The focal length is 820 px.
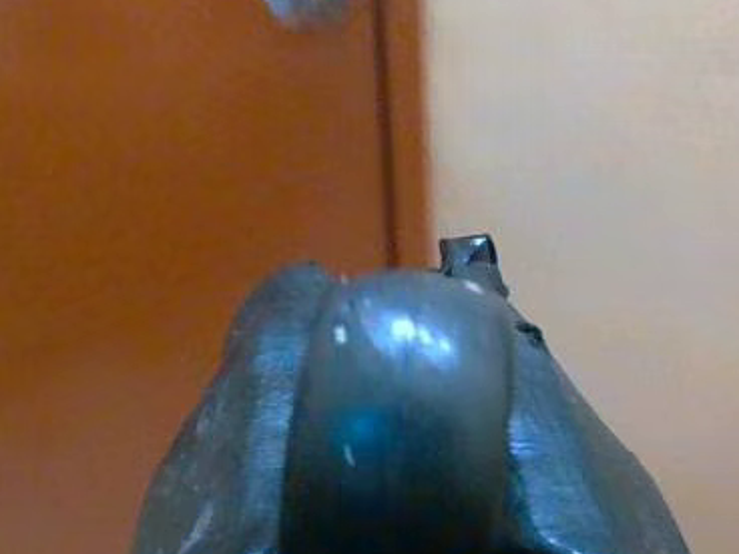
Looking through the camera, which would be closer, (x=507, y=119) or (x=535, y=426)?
(x=535, y=426)

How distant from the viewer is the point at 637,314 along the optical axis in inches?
26.00

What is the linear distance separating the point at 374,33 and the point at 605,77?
174mm

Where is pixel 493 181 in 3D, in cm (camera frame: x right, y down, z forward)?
(9.6, -7.6, 65.8)

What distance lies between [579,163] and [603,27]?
10.1cm

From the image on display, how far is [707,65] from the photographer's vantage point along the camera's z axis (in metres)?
0.574

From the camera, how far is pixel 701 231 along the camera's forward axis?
2.037 ft

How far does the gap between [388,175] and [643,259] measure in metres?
0.208

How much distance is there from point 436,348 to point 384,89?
60.7 centimetres

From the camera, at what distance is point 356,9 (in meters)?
0.626

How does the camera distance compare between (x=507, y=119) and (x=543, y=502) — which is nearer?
(x=543, y=502)

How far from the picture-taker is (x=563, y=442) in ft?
0.219

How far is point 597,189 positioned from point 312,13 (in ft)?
0.848

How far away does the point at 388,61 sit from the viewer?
2.092 feet

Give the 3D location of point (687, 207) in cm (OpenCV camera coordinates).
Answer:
(23.1, -5.1, 61.7)

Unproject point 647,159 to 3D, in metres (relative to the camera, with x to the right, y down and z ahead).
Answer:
(0.201, -0.086, 0.613)

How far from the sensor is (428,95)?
0.648m

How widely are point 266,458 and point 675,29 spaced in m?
0.582

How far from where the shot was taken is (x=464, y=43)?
0.623 m

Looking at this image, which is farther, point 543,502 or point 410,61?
point 410,61

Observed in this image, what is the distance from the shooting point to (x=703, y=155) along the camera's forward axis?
599mm
